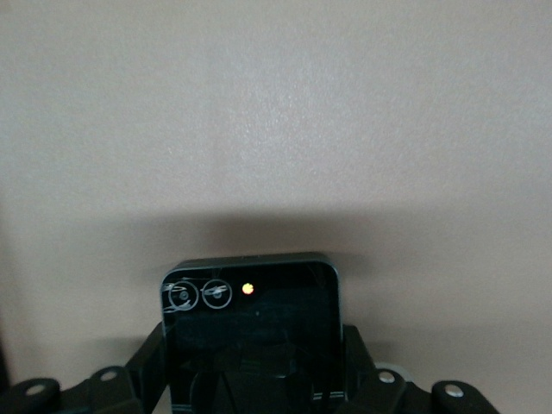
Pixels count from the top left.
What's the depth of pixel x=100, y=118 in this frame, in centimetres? 14.0 centimetres
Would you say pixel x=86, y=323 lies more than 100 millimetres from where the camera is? yes
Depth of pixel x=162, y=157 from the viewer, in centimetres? 14.1 centimetres
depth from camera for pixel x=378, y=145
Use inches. 5.6 inches
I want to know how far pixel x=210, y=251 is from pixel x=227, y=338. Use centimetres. 3.7 centimetres
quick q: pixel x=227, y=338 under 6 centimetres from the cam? no
